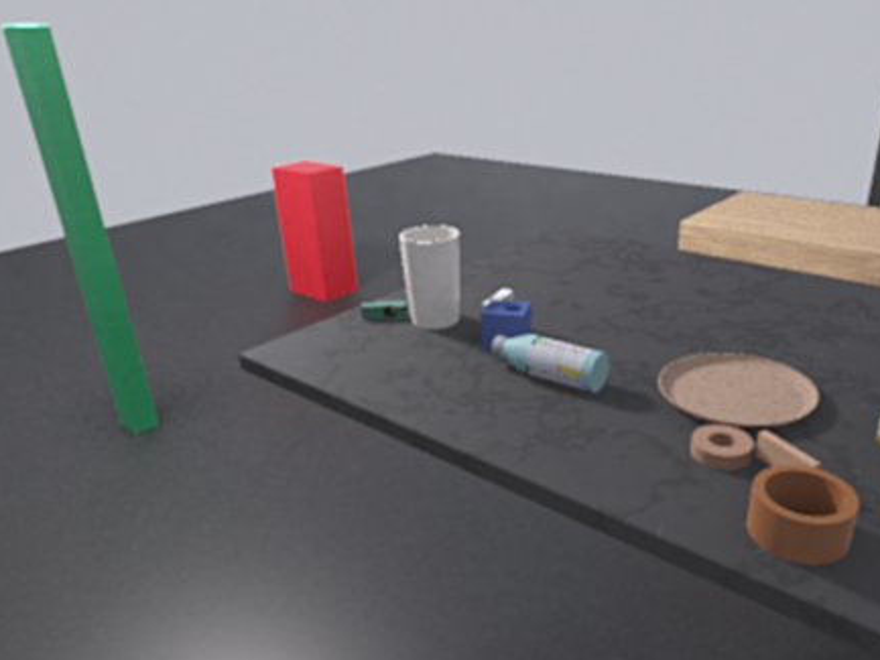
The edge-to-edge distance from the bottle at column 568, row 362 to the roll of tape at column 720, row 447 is 0.165 m.
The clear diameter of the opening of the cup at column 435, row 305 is 0.090 m.
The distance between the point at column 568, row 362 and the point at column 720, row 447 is 0.245 m.
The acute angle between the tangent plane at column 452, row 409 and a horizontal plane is 0 degrees.
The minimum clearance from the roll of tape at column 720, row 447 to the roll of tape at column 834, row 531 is 0.068 m.
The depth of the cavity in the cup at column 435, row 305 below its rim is 0.148 m.
